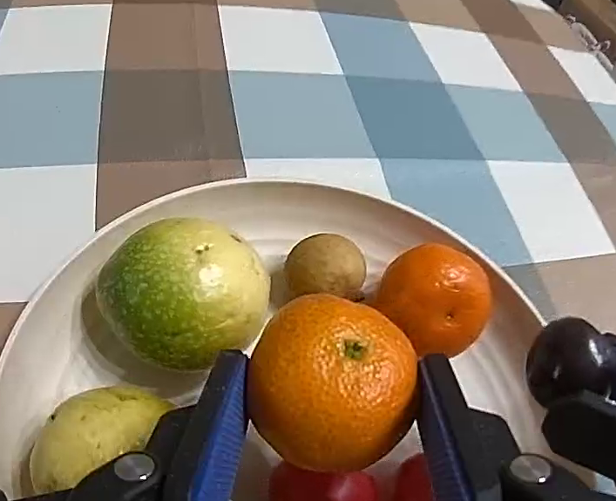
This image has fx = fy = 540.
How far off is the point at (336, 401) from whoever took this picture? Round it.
Approx. 4 inches
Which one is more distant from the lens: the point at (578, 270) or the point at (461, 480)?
The point at (578, 270)
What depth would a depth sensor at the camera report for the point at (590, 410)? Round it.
Approx. 4 inches
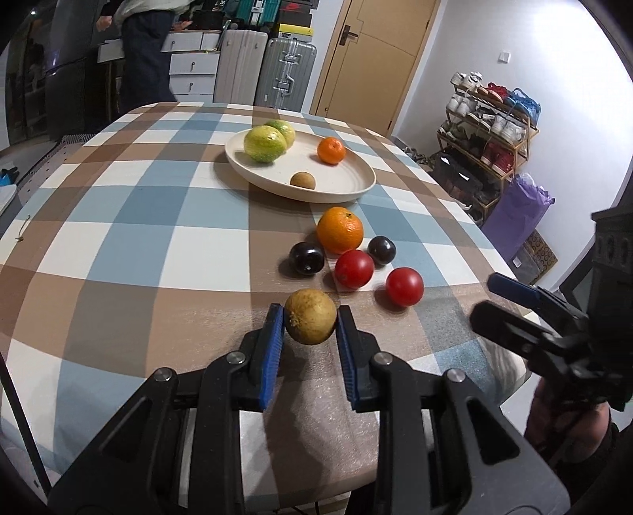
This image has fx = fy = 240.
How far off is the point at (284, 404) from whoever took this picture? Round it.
Approx. 4 inches
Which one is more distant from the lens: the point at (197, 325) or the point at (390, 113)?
The point at (390, 113)
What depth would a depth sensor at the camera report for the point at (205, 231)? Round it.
Approx. 8 inches
